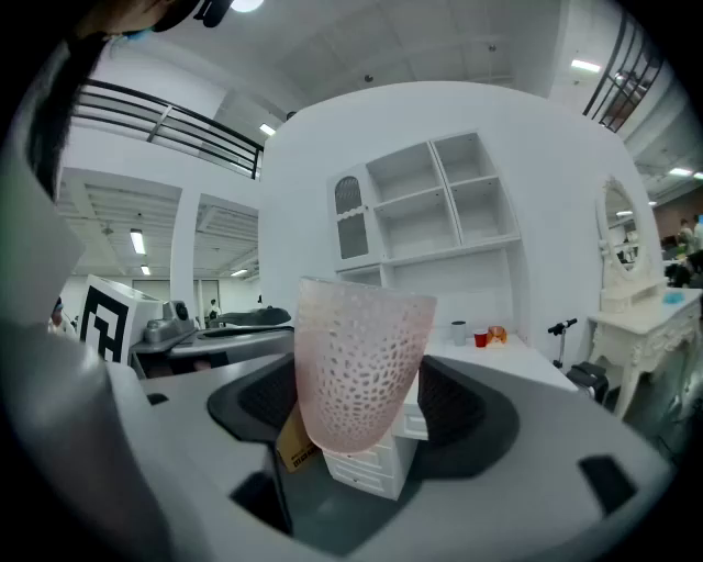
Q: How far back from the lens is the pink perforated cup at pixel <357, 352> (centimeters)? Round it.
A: about 6 centimeters
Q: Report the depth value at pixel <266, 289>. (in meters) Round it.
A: about 1.77 meters
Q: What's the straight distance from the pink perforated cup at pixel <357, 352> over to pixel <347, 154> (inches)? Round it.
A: about 65 inches
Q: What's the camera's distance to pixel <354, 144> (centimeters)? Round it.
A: about 125 centimeters
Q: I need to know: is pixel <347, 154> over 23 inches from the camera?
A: yep
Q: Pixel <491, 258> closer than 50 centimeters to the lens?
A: nope
